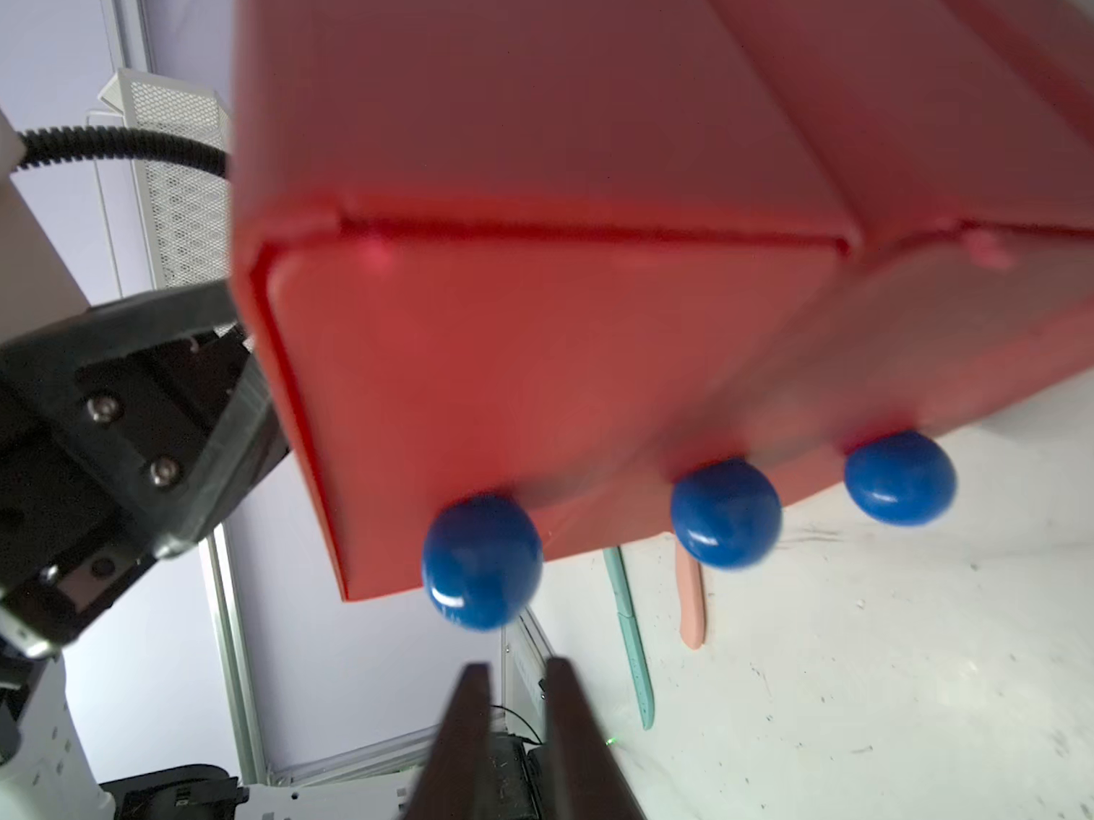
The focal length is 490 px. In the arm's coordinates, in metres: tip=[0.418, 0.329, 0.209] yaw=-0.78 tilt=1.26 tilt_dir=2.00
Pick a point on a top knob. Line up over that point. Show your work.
Top knob: pixel (482, 560)
Spot straight below the gripper: (1077, 560)
Gap right in the image ≈ -0.021 m
Gap up in the image ≈ 0.016 m
Image right, in the arm's axes = (cos(yaw), sin(yaw)) = (cos(-0.78), sin(-0.78)) = (0.711, -0.703)
Image up, in the arm's axes = (-sin(yaw), cos(yaw)) = (0.703, 0.711)
Move = gap right × image right + gap up × image up = -0.021 × (0.711, -0.703) + 0.016 × (0.703, 0.711) = (-0.004, 0.026) m
New position = tip + move = (0.418, 0.329) + (-0.004, 0.026) = (0.414, 0.355) m
Distance to move = √((-0.004)² + 0.026²) = 0.026 m
Lined up before the move (within 0.02 m)? 0.026 ≥ 0.02, so no
